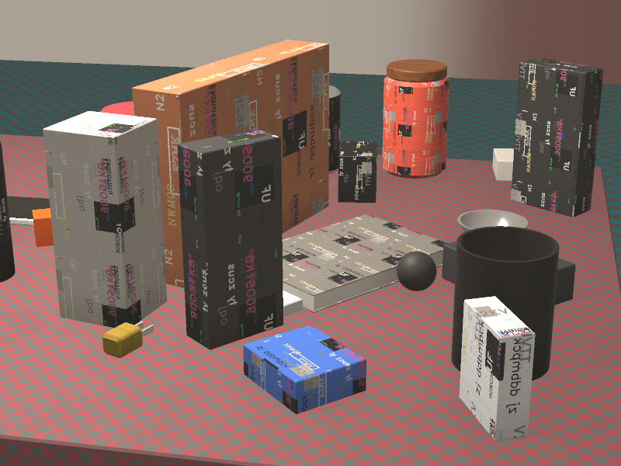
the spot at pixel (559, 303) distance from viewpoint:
1042 millimeters
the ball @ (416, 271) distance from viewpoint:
1050 millimeters
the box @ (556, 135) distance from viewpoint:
1264 millimeters
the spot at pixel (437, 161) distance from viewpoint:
1417 millimeters
